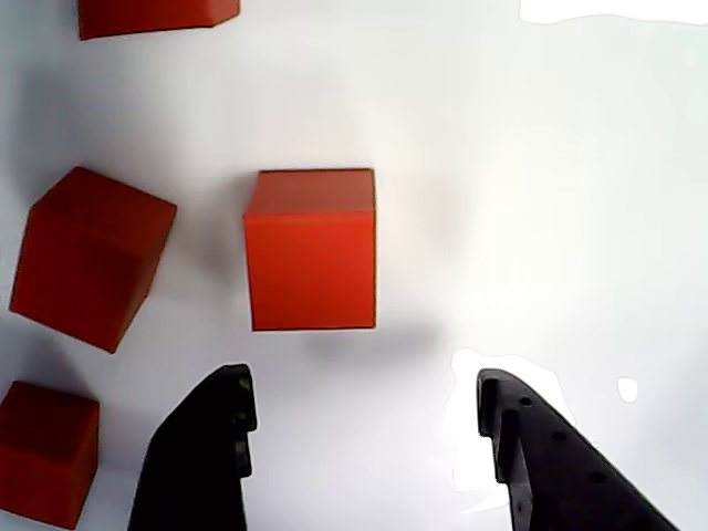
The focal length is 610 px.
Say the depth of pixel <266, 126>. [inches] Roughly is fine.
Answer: 4 in
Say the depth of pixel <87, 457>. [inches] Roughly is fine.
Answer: 5 in
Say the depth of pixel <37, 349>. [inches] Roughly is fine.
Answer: 5 in
